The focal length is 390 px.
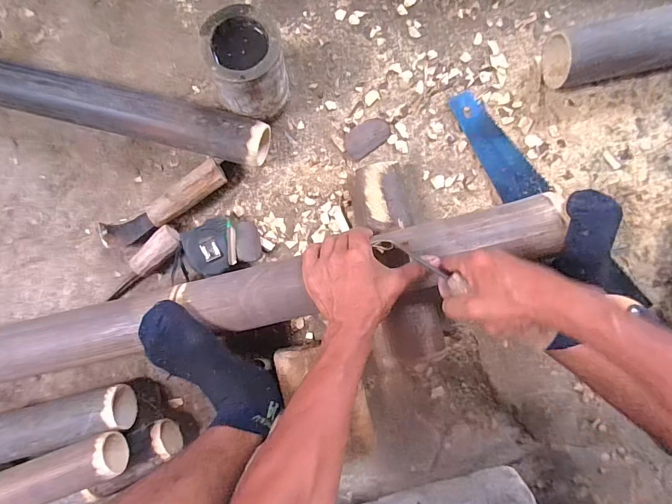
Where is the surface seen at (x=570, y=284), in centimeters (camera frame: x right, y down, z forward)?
(20.3, 2.8, 35.6)

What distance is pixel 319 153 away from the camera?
59.3 centimetres

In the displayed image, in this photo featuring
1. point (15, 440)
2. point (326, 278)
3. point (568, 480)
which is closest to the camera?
point (326, 278)

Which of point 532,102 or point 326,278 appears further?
point 532,102

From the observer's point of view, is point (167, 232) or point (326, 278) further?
point (167, 232)

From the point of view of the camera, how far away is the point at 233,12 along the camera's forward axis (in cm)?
44.6

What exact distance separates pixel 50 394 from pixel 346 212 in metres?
0.548

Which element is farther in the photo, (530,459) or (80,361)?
(530,459)

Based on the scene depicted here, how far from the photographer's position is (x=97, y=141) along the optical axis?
0.583m

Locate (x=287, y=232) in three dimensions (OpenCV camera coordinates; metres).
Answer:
(-0.077, -0.031, 0.592)

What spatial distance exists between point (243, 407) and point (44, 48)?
2.064 ft

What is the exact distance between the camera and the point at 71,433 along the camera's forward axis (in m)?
0.516

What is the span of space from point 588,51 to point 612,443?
53.9cm

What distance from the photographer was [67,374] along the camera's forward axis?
1.901ft

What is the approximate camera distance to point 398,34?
0.595 metres

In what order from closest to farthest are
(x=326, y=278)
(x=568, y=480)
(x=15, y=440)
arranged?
(x=326, y=278) < (x=15, y=440) < (x=568, y=480)

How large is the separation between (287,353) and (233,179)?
0.274 m

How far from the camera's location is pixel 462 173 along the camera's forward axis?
597mm

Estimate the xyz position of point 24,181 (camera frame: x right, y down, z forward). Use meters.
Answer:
(-0.499, -0.112, 0.582)

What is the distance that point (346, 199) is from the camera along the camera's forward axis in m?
0.593

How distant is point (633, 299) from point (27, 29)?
989 mm

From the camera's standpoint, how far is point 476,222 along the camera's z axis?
1.636 feet

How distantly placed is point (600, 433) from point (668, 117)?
0.460m
